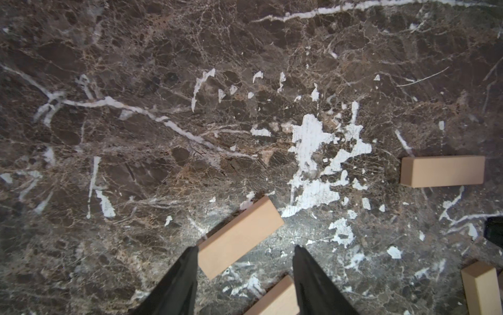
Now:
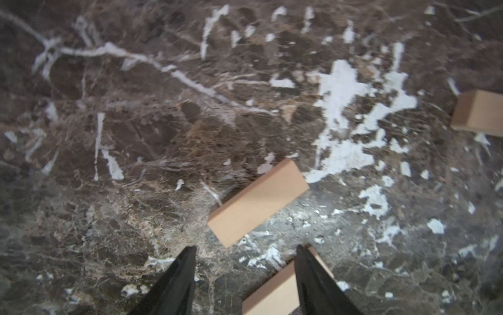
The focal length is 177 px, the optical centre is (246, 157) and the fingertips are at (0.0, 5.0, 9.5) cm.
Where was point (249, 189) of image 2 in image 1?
[234, 223]
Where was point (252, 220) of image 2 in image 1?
[235, 252]
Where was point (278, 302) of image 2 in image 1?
out of view
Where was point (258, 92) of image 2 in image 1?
[240, 139]
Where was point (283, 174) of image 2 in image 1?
[263, 210]
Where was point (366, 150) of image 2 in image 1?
[333, 188]
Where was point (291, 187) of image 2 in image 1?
[270, 221]
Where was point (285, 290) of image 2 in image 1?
out of view
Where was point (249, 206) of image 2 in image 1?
[233, 239]
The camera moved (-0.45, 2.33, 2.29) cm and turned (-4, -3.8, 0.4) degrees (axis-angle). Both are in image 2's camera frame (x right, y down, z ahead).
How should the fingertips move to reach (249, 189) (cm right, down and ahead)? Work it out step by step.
In image 1: (234, 223)
Lens distortion: small, but non-square pixels can throw off triangulation
Estimated depth ≈ 15.3 cm
Right of the camera ≈ 0.2 cm
Down from the camera ≈ 2.6 cm
Offset = (right, down, depth) - fingertips = (0.2, 2.6, 15.3) - (0.0, 5.0, 9.5) = (0.2, -2.4, 5.8) cm
Would the fingertips close on that exact spot? no
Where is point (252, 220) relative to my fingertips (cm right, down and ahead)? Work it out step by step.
In image 1: (235, 252)
Lens distortion: small, but non-square pixels can throw off triangulation
Estimated depth ≈ 15.3 cm
Right of the camera ≈ 0.5 cm
Down from the camera ≈ 5.1 cm
Offset = (right, down, depth) - fingertips = (0.5, 5.1, 15.3) - (0.0, 5.0, 9.5) = (0.5, 0.1, 5.8) cm
Would the fingertips close on that exact spot? no
